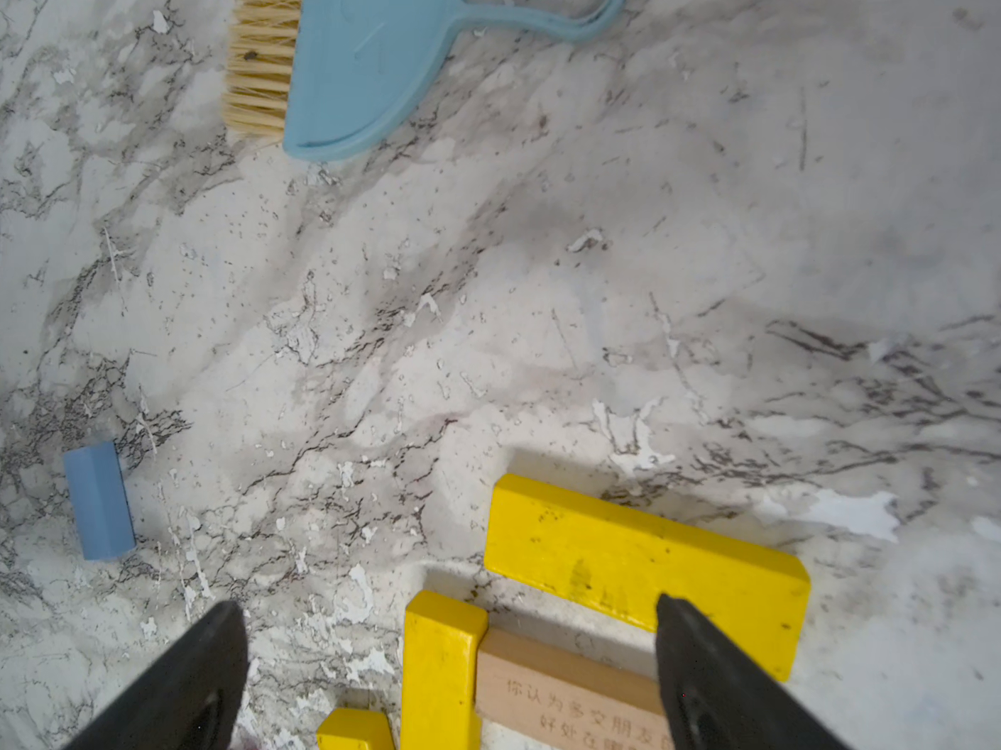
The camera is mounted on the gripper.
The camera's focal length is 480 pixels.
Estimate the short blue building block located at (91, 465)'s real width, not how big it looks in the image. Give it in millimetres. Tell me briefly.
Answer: Roughly 29 mm.
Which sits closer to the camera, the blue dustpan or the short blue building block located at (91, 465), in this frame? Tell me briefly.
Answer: The blue dustpan is closest.
